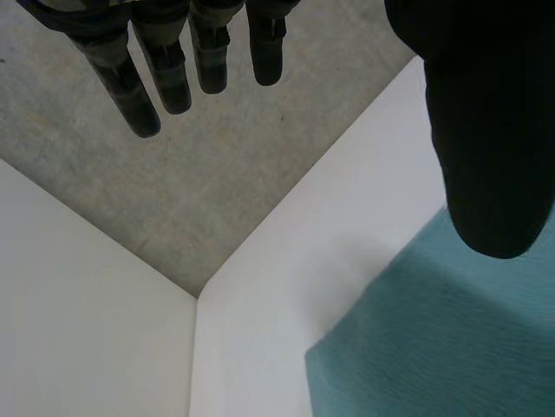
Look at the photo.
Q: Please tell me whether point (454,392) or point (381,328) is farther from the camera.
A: Point (381,328)
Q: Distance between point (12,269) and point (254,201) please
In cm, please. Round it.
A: 37 centimetres
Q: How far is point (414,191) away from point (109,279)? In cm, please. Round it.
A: 42 centimetres
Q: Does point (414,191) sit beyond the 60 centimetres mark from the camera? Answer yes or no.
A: No
